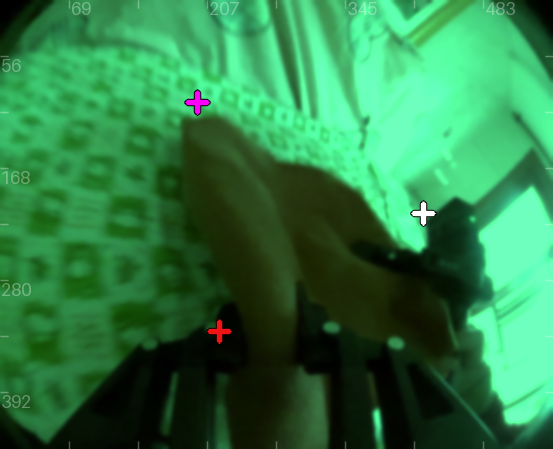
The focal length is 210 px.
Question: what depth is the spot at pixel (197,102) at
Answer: ~0.265 meters

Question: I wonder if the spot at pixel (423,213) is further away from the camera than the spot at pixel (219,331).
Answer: yes

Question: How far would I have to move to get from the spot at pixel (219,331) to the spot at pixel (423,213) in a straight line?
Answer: ~1.883 meters

